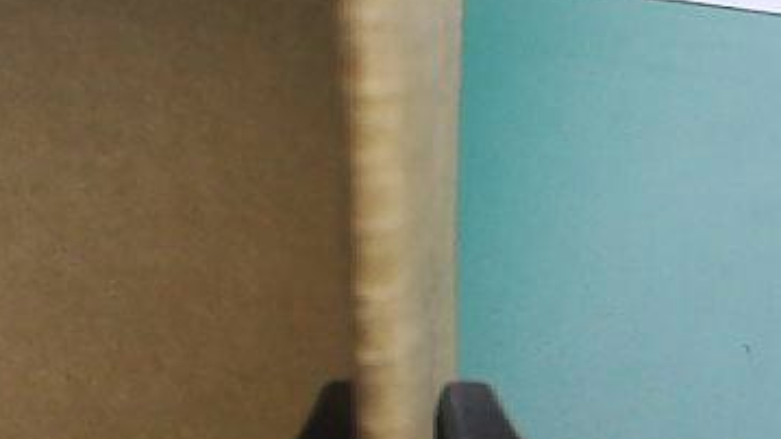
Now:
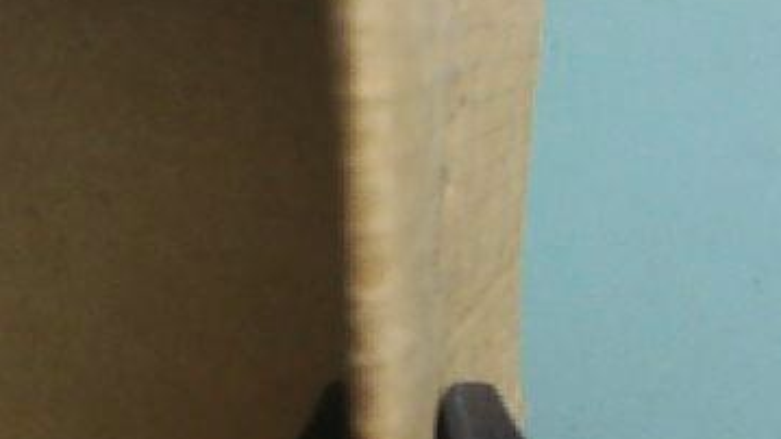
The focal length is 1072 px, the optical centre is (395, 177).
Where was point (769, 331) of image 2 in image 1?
[757, 396]
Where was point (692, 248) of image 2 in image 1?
[682, 317]
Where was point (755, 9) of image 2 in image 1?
[759, 74]
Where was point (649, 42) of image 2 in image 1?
[647, 117]
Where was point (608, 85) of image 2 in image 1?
[604, 163]
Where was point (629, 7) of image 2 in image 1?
[629, 85]
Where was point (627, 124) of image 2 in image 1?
[622, 200]
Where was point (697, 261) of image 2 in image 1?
[686, 330]
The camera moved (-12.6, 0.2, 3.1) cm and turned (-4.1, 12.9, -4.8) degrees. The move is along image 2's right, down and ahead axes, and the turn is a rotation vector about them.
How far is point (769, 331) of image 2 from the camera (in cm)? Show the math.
In image 1: (757, 396)
Lens distortion: small
Corrected for the turn = (757, 396) rotated by (4.1, -12.9, 4.8) degrees = (486, 327)
Disparity in x = 486 - 769 = -283 px
Pixels from centre = 486 - 395 = 91 px
Depth = (focal length × move right - pixels from centre × move ahead) / disparity = (1072 × (-12.6) - 91 × 3.1) / (-283) = (-13507.2 - 282.1) / (-283) = -13789.3 / (-283) = 48.7 cm
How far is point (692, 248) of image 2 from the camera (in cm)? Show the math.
In image 1: (682, 317)
Lens distortion: small
Corrected for the turn = (682, 317) rotated by (4.1, -12.9, 4.8) degrees = (424, 249)
Disparity in x = 424 - 692 = -268 px
Pixels from centre = 424 - 395 = 29 px
Depth = (focal length × move right - pixels from centre × move ahead) / disparity = (1072 × (-12.6) - 29 × 3.1) / (-268) = (-13507.2 - 89.9) / (-268) = -13597.1 / (-268) = 50.7 cm
